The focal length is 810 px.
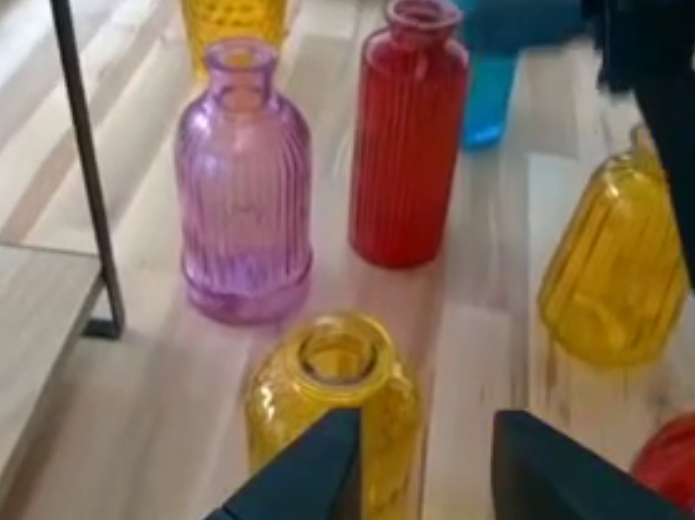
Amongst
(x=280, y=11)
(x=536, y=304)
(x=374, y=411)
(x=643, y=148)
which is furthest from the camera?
(x=280, y=11)

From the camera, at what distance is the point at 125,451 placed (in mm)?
336

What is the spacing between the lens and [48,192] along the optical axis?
0.458 m

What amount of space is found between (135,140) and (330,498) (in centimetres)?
45.2

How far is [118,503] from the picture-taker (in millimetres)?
318

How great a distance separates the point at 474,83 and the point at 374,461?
0.956ft

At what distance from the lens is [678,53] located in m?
0.225

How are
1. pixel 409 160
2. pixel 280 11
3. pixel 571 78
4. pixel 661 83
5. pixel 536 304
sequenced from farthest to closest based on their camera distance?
pixel 571 78 > pixel 280 11 > pixel 536 304 > pixel 409 160 > pixel 661 83

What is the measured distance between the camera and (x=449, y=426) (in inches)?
13.97

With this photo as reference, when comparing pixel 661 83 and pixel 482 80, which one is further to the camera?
pixel 482 80

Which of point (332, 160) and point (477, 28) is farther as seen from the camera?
point (332, 160)

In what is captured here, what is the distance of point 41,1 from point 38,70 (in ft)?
0.335

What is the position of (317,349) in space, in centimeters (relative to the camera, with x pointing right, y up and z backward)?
(-1.0, -2.9, -26.3)

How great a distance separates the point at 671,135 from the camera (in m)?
0.234

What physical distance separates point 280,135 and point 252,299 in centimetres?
8.2

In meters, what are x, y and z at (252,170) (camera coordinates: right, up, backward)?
(-0.040, 0.038, -0.345)

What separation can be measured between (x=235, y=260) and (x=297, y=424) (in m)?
0.132

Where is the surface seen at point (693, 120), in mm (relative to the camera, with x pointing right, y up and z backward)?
(99, 40, -231)

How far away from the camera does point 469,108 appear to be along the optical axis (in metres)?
0.496

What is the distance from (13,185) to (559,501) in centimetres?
44.2

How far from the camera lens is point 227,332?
0.389 m

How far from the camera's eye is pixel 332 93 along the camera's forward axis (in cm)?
55.4

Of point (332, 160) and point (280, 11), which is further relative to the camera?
point (280, 11)
